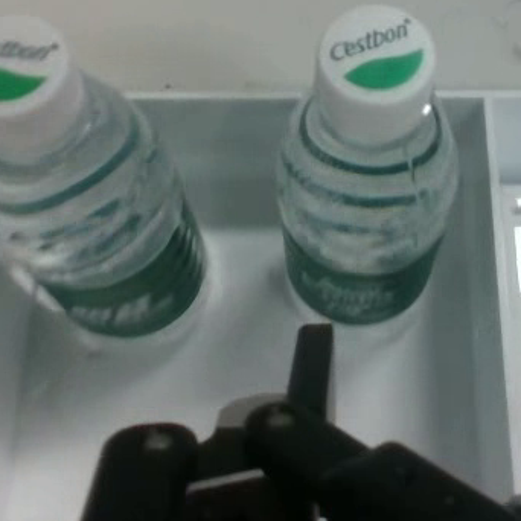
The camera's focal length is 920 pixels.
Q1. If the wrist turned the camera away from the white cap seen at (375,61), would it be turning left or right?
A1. Left.

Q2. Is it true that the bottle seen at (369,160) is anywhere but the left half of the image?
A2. Yes.

